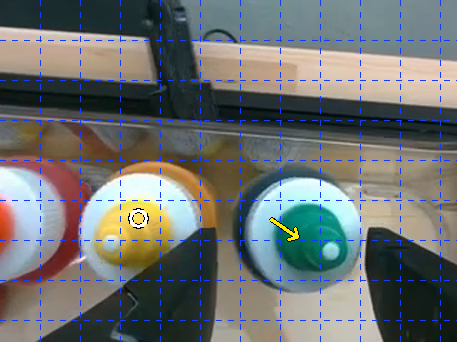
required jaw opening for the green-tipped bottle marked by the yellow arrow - 1.5 cm
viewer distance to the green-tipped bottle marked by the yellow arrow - 9.7 cm
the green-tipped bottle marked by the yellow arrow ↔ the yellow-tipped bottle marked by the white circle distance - 3.3 cm
